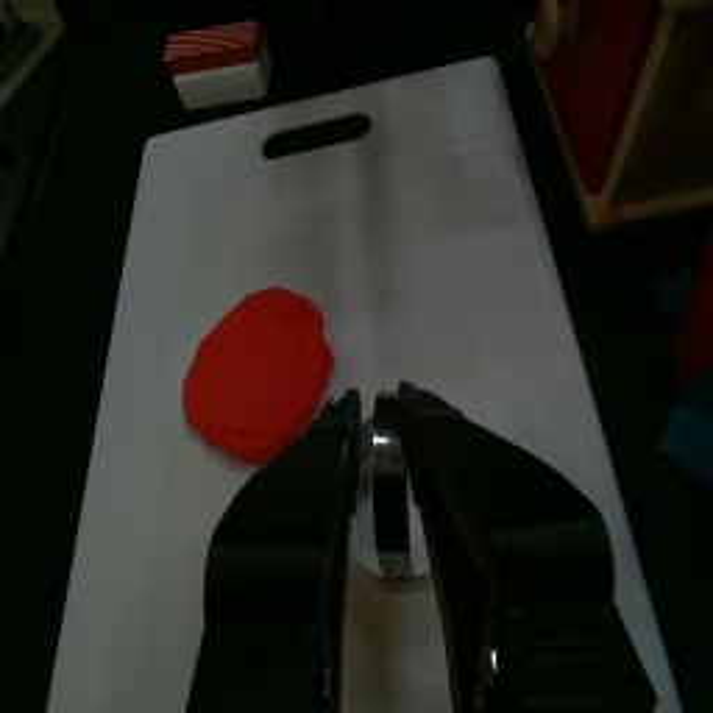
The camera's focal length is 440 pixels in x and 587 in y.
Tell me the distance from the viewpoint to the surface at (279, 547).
Somewhere near 2.8 in.
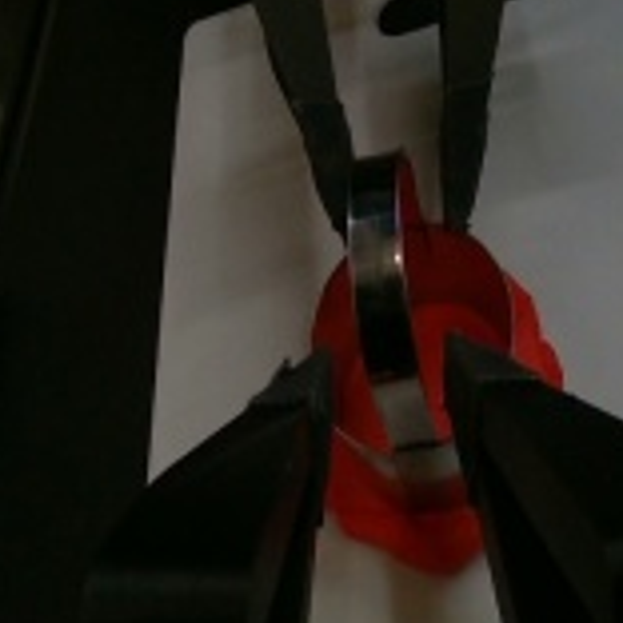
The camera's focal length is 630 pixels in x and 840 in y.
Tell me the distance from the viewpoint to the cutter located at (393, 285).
Somewhere near 5.3 in.
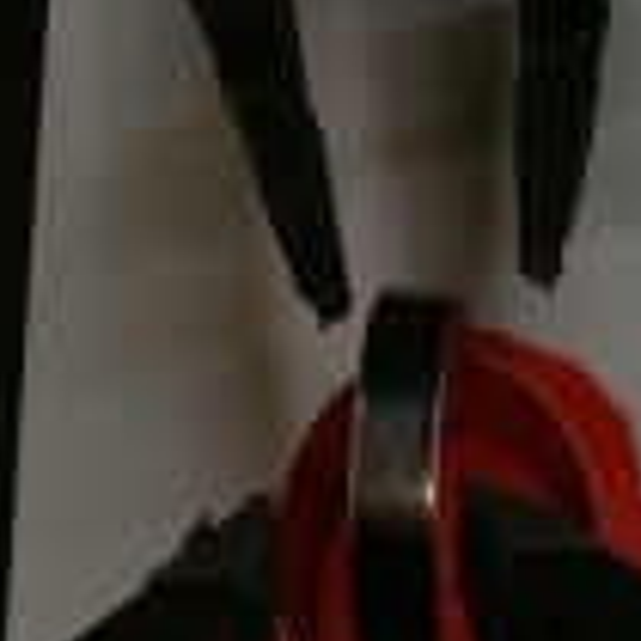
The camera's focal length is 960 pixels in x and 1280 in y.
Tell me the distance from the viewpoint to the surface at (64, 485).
Somewhere near 8.6 in.
